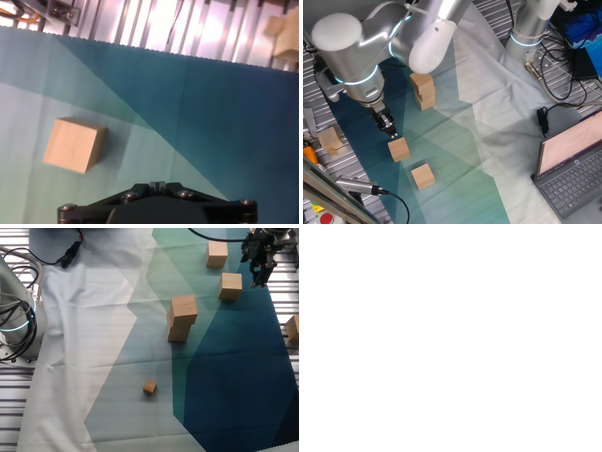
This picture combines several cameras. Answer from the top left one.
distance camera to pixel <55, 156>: 15.3 inches
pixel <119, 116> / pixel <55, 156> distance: 4.4 inches
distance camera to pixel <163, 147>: 17.2 inches
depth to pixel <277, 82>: 16.8 inches
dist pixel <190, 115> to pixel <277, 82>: 5.6 inches
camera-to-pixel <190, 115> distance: 17.1 inches
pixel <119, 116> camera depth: 17.4 inches
